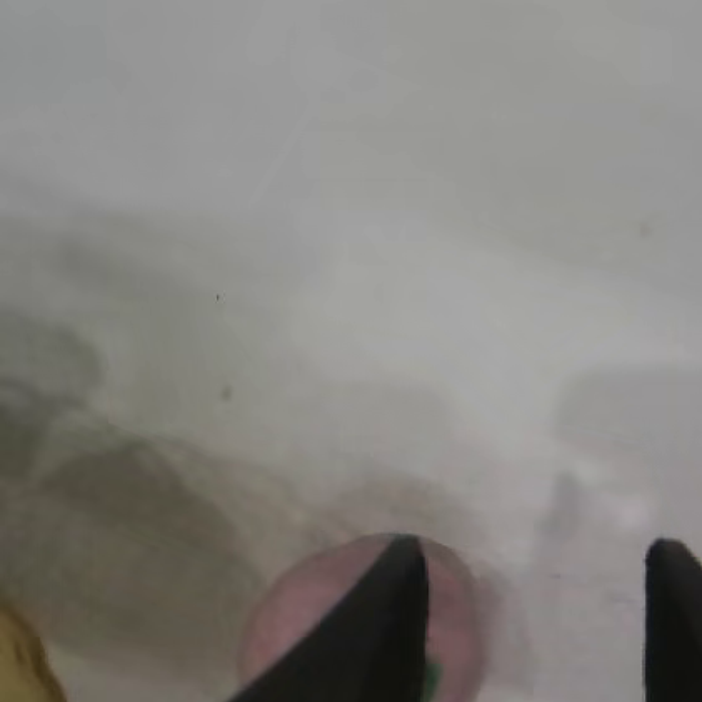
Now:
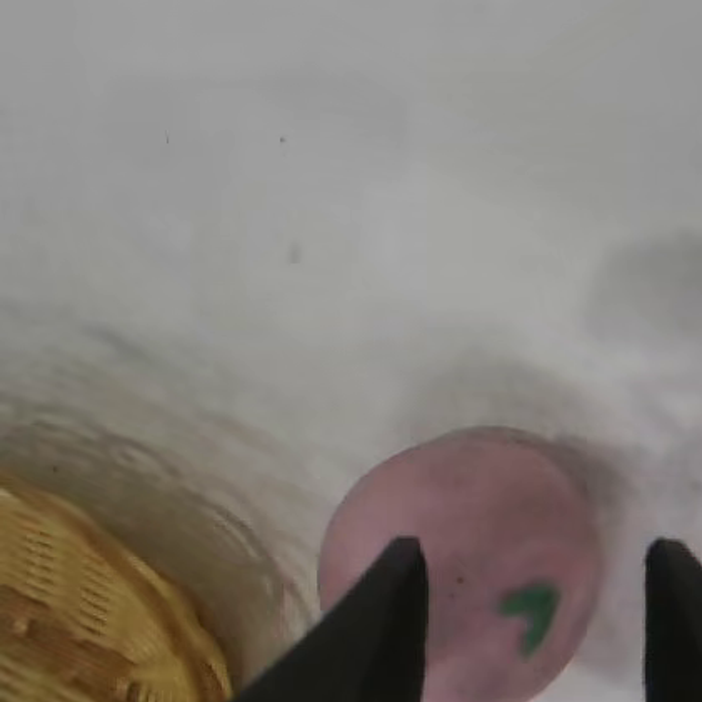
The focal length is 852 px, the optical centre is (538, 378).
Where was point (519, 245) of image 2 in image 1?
[418, 380]
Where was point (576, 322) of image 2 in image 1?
[464, 444]
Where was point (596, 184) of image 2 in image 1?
[482, 331]
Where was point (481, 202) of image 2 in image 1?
[387, 344]
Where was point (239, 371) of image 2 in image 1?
[167, 487]
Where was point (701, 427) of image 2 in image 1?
[567, 533]
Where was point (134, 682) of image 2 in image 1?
out of view
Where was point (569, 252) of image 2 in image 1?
[460, 386]
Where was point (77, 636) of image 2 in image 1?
out of view
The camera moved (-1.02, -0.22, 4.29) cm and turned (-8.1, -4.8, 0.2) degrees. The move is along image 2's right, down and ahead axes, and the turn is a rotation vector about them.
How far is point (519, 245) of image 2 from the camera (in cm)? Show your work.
Match in image 1: (418, 380)
Lens distortion: small
Corrected for the turn = (418, 380) rotated by (8.1, 4.8, -0.2) degrees = (489, 259)
Shift in x = 489 − 519 = -30 px
Pixels from centre = 489 − 538 = -49 px
Depth = (focal length × move right − pixels from centre × move ahead) ÷ shift = (852 × (-1.02) − (-49) × 4.29) ÷ (-30) = (-869.04 − (-210.21)) ÷ (-30) = -658.83 ÷ (-30) = 22.0 cm
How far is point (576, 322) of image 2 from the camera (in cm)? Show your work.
Match in image 1: (464, 444)
Lens distortion: small
Corrected for the turn = (464, 444) rotated by (8.1, 4.8, -0.2) degrees = (536, 323)
Shift in x = 536 − 576 = -40 px
Pixels from centre = 536 − 538 = -2 px
Depth = (focal length × move right − pixels from centre × move ahead) ÷ shift = (852 × (-1.02) − (-2) × 4.29) ÷ (-40) = (-869.04 − (-8.58)) ÷ (-40) = -860.46 ÷ (-40) = 21.5 cm
